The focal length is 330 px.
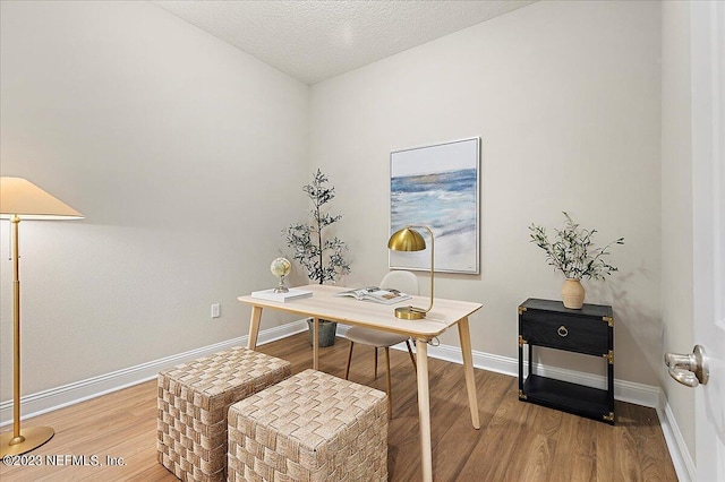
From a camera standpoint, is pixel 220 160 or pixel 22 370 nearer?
pixel 22 370

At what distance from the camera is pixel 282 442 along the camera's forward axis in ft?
3.82

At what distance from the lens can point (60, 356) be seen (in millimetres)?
2174

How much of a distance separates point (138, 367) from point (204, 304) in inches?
25.7

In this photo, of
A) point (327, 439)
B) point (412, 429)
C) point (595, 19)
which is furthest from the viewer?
point (595, 19)

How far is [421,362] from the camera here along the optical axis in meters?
1.45

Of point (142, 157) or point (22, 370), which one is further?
point (142, 157)

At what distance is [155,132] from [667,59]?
3.46 m

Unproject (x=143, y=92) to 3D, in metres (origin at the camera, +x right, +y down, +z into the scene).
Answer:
(-1.68, -1.14, 2.56)

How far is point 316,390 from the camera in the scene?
1.46 meters

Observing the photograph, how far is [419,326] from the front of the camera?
1529 mm

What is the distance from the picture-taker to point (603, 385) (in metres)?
2.28

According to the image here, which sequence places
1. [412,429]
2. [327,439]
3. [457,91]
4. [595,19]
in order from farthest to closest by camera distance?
[457,91] → [595,19] → [412,429] → [327,439]

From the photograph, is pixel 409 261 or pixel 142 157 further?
pixel 409 261

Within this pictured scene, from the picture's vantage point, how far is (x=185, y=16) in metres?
2.76

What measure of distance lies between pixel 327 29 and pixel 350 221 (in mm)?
1790

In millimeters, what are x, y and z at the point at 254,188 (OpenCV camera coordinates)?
(-1097, -534, 3385)

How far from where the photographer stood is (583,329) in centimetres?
203

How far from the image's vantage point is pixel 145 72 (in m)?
2.57

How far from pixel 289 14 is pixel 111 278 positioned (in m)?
2.46

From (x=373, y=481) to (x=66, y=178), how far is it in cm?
257

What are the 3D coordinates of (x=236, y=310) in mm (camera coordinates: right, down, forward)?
(-1222, 674, 3230)

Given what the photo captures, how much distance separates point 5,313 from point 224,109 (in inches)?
85.8
